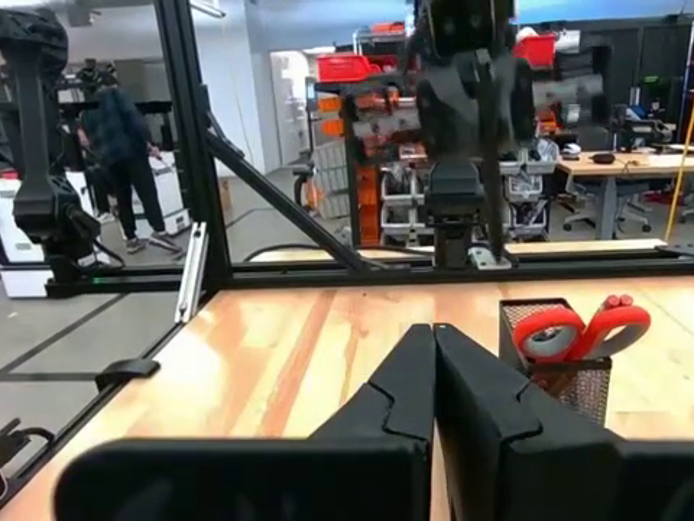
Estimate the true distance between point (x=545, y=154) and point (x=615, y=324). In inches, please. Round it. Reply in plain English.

They're about 78in apart.

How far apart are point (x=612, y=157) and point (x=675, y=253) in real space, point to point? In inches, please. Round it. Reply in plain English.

Somewhere around 69in.

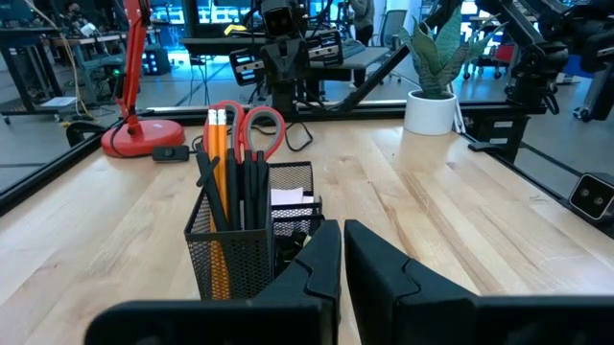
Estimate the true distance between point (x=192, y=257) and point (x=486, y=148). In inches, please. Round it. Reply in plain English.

They're about 21in apart.

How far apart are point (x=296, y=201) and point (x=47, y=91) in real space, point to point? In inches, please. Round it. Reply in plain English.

Somewhere around 184in.

